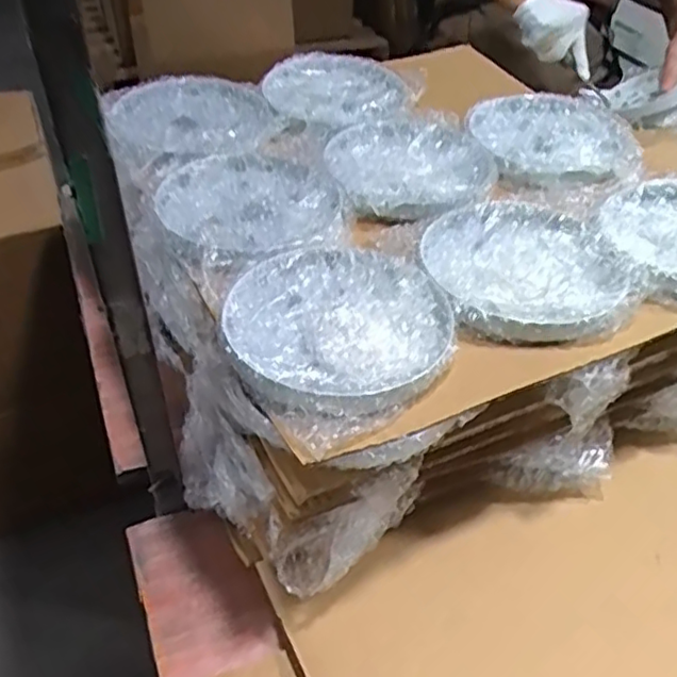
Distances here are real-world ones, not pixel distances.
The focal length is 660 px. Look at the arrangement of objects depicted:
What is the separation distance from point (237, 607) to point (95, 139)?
0.297m

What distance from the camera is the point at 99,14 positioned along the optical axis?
160.1cm

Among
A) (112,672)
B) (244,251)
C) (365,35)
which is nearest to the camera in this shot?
(244,251)

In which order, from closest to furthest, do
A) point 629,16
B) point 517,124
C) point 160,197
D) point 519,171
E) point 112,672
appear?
point 160,197
point 519,171
point 517,124
point 112,672
point 629,16

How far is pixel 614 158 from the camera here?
1.767 feet

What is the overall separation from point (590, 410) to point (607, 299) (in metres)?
0.070

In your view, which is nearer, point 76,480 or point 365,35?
point 76,480

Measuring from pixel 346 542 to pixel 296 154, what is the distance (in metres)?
0.303

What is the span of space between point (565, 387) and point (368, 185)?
21.0 cm

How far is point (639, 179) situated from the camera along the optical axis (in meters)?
0.523

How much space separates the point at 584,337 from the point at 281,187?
0.801 ft

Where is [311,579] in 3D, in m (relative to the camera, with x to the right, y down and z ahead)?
(-0.016, 0.141, 0.386)

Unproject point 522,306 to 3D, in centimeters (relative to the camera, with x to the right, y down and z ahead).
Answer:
(11.3, -2.0, 40.8)

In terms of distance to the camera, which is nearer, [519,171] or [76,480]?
[519,171]

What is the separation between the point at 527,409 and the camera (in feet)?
1.303

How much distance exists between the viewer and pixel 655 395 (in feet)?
1.536

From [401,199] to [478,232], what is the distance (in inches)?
2.45

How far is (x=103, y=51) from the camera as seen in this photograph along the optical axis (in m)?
1.762

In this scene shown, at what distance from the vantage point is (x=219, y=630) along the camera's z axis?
0.407 m

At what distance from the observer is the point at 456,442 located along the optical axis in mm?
381

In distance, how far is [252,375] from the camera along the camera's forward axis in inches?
14.04

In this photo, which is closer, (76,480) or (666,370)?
(666,370)

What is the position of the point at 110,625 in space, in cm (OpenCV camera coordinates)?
(-38.3, 48.1, 110.7)
